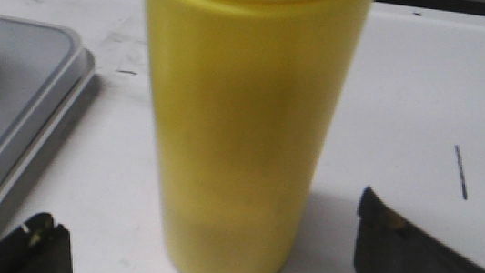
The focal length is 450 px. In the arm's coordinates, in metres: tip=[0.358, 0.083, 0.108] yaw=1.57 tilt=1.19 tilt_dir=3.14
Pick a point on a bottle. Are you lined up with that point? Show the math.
Bottle: pixel (251, 94)
Going straight down, the gripper lands: below the image
Error right in the image: about 0.011 m
Error up in the image: about 0.027 m
Image right, in the arm's axes = (cos(yaw), sin(yaw)) = (cos(1.57), sin(1.57)) = (0.001, 1.000)
Image up, in the arm's axes = (-sin(yaw), cos(yaw)) = (-1.000, 0.001)
Move = error right * image right + error up * image up = 0.011 * (0.001, 1.000) + 0.027 * (-1.000, 0.001) = (-0.027, 0.011) m
Target = tip + move = (0.358, 0.083) + (-0.027, 0.011) = (0.331, 0.094) m
Length of the move = sqrt((-0.027)^2 + 0.011^2) = 0.029 m
Lined up (within 0.02 m)? 0.029 >= 0.02, so no
